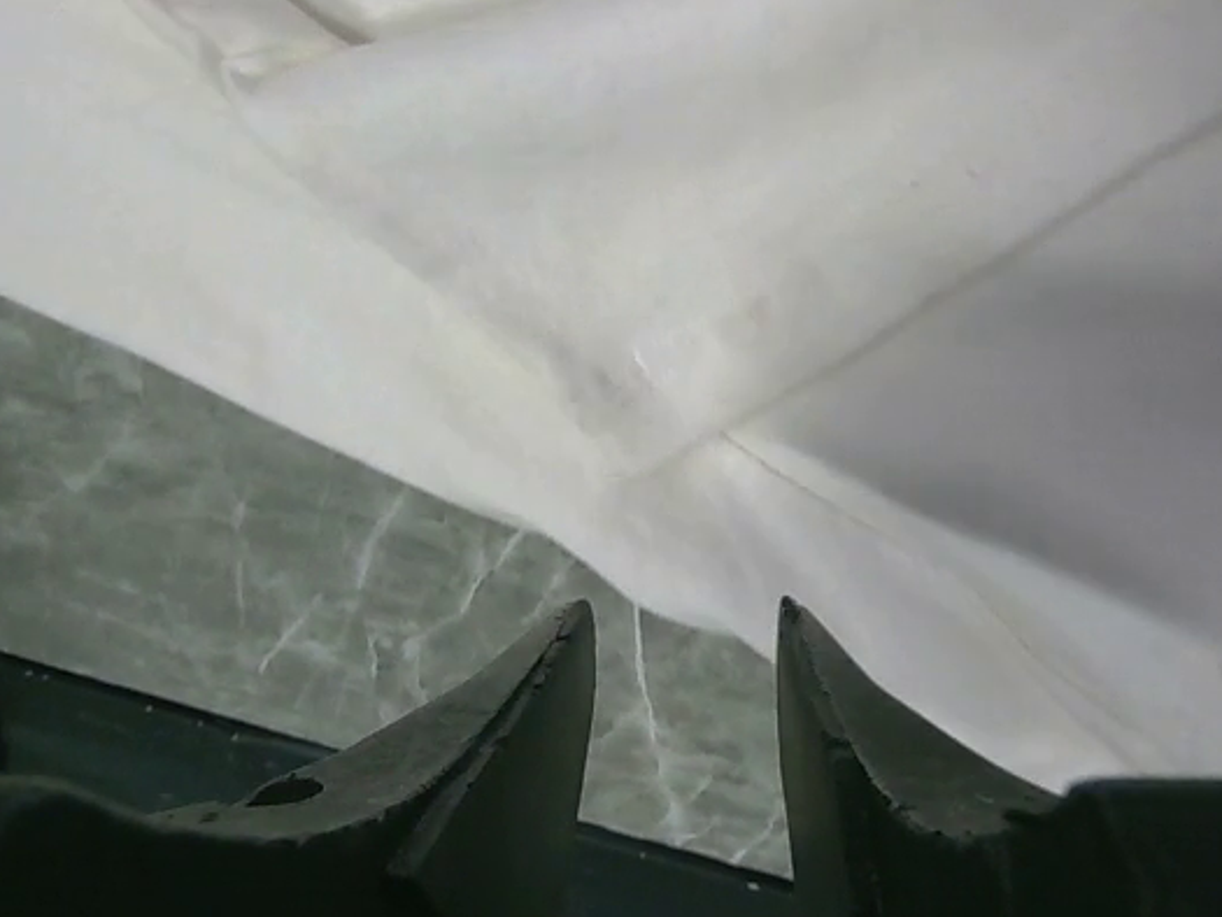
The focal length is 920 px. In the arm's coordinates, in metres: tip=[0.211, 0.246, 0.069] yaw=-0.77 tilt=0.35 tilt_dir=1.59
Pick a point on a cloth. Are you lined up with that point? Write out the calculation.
Cloth: pixel (946, 303)
Going straight down, the gripper lands at: (758, 444)
Offset right in the picture ≈ 0.034 m
Offset up in the picture ≈ 0.036 m
Picture right, in the arm's axes = (cos(yaw), sin(yaw)) = (cos(-0.77), sin(-0.77)) = (0.718, -0.696)
Picture up, in the arm's axes = (-sin(yaw), cos(yaw)) = (0.696, 0.718)
Move = offset right × picture right + offset up × picture up = 0.034 × (0.718, -0.696) + 0.036 × (0.696, 0.718) = (0.049, 0.002) m
Goal = tip + move = (0.211, 0.246) + (0.049, 0.002) = (0.260, 0.248) m
Length of the move = √(0.049² + 0.002²) = 0.049 m
Lined up (within 0.02 m)? 0.049 ≥ 0.02, so no
